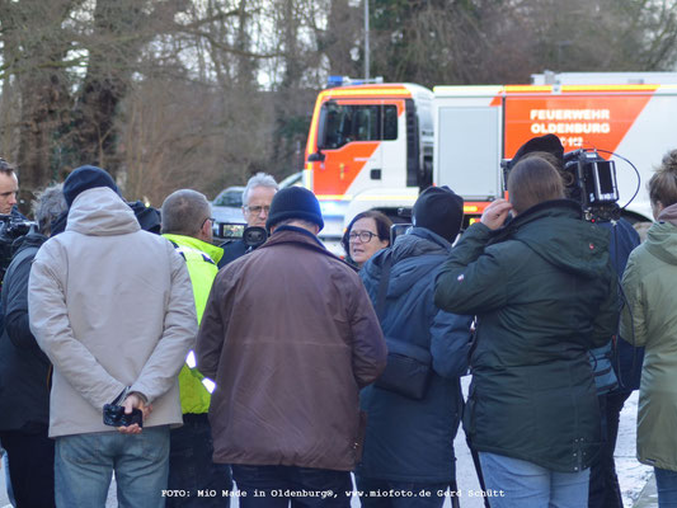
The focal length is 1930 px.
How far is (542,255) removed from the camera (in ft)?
23.7

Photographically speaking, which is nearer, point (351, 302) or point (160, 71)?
point (351, 302)

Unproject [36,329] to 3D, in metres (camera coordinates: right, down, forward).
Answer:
(-1.14, 0.28, 7.25)

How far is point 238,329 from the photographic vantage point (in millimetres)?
7276

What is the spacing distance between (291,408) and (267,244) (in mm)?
747

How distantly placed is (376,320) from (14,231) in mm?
2983

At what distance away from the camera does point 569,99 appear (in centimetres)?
2954

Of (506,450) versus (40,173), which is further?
(40,173)

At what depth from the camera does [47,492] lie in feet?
28.4

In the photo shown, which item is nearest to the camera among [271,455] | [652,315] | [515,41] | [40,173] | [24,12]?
[271,455]

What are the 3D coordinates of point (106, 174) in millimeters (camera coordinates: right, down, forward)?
(-975, -333, 8075)

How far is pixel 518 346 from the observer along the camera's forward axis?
283 inches

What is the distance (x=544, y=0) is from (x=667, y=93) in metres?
36.3

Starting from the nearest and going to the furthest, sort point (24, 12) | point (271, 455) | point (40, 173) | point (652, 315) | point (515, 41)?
point (271, 455), point (652, 315), point (24, 12), point (40, 173), point (515, 41)

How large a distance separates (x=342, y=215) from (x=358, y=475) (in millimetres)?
23359

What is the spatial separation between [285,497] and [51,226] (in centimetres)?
239

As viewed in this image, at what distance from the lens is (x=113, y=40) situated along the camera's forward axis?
2830cm

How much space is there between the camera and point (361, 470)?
27.1 feet

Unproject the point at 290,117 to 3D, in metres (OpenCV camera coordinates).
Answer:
(-1.69, -4.78, 67.43)

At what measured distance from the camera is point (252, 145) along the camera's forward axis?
197ft

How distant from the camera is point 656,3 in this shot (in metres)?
71.2

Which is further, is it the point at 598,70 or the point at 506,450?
the point at 598,70

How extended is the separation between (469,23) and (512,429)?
2231 inches
